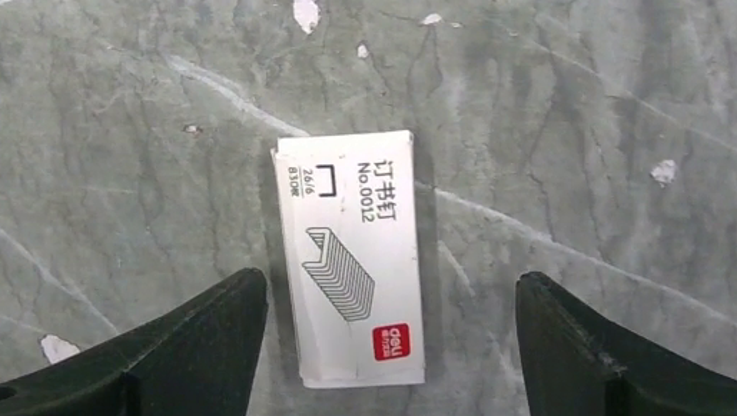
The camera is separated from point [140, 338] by 0.105 metres.
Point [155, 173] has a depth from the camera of 0.153 metres.
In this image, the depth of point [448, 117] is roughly 0.148 metres.
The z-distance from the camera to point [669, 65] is 0.143 metres.
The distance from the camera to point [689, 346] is 0.162 metres.
